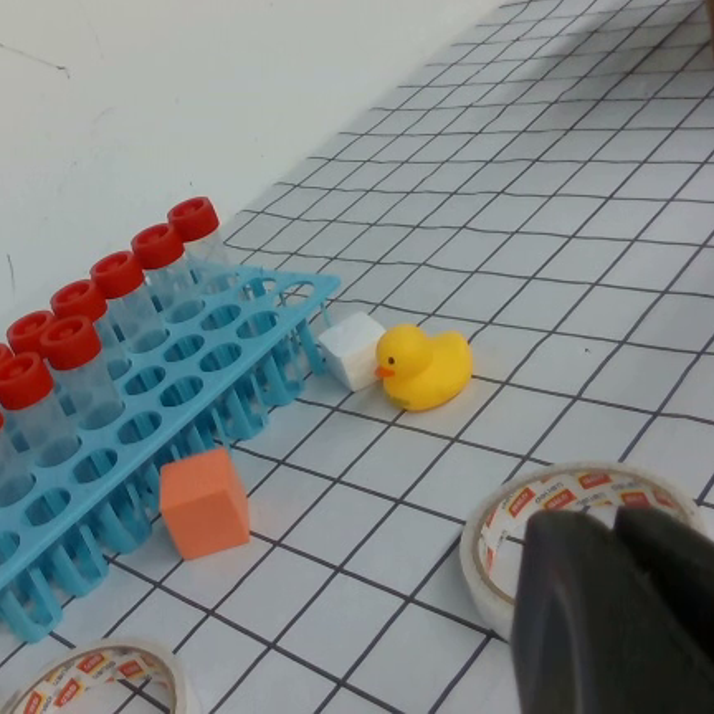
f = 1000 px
Reading the photo as a north-up map, which of the tape roll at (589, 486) or the white cube at (349, 342) would you reach first when walking in from its northern edge? Format: JSON
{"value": "the white cube"}
Leave the leftmost of the two items and take the other. Which one gets taken, the white cube at (349, 342) or the tape roll? Format: JSON
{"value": "the tape roll"}
Assuming the lens faces north, is the tape roll east or west of the white cube at (349, 342)? Format: JSON
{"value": "east"}
